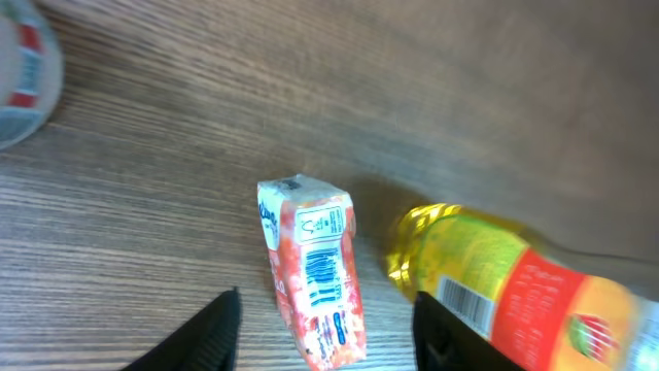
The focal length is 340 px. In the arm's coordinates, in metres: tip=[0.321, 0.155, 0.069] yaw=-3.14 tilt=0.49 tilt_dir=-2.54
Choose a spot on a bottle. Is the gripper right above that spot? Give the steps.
Bottle: pixel (561, 318)
Spot straight below the gripper: (293, 267)
Error right in the picture ≈ 0.079 m
Error up in the picture ≈ -0.012 m
Picture right, in the arm's axes = (cos(yaw), sin(yaw)) = (cos(-3.14), sin(-3.14)) = (-1.000, -0.002)
Picture up, in the arm's axes = (-sin(yaw), cos(yaw)) = (0.002, -1.000)
Move = error right × picture right + error up × picture up = 0.079 × (-1.000, -0.002) + (-0.012) × (0.002, -1.000) = (-0.079, 0.012) m
Target = tip + move = (0.321, 0.155) + (-0.079, 0.012) = (0.242, 0.167) m
Distance to move = √((-0.079)² + 0.012²) = 0.080 m
Lined up (within 0.02 m)? 0.080 ≥ 0.02, so no
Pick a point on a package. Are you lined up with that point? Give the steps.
Package: pixel (305, 206)
Spot straight below the gripper: (293, 267)
Error right in the picture ≈ 0.004 m
Error up in the picture ≈ 0.023 m
Picture right, in the arm's axes = (cos(yaw), sin(yaw)) = (cos(-3.14), sin(-3.14)) = (-1.000, -0.002)
Picture up, in the arm's axes = (-sin(yaw), cos(yaw)) = (0.002, -1.000)
Move = error right × picture right + error up × picture up = 0.004 × (-1.000, -0.002) + 0.023 × (0.002, -1.000) = (-0.004, -0.023) m
Target = tip + move = (0.321, 0.155) + (-0.004, -0.023) = (0.317, 0.132) m
Distance to move = √((-0.004)² + (-0.023)²) = 0.023 m
Lined up (within 0.02 m)? 0.023 ≥ 0.02, so no
